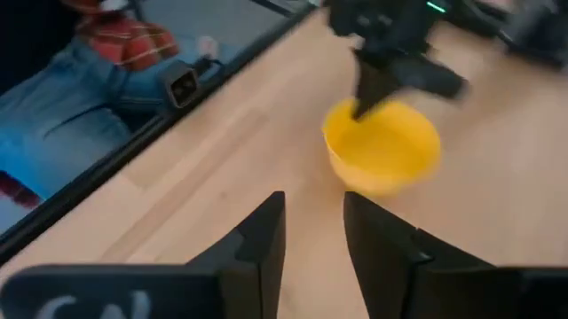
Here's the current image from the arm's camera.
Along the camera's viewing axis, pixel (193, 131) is 16.6 inches out.
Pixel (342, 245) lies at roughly 13.3 inches from the camera.
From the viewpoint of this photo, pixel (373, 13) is 11.3 inches away.
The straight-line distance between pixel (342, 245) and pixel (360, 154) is 4.7 inches.
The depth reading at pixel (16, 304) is 1.4 inches.
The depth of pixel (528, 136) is 18.5 inches.
